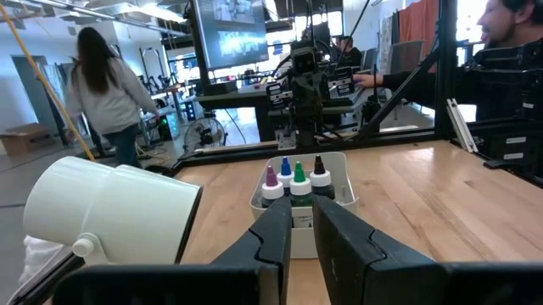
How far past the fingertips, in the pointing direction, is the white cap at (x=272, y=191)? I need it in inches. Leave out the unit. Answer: 8.0
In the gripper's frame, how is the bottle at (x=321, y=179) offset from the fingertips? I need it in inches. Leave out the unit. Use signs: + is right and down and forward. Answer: [2.0, 3.8, 9.1]
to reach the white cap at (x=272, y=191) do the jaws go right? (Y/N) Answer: N
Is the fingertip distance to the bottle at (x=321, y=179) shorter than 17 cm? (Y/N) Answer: N
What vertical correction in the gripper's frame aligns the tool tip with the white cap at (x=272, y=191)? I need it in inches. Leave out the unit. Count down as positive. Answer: 3.9
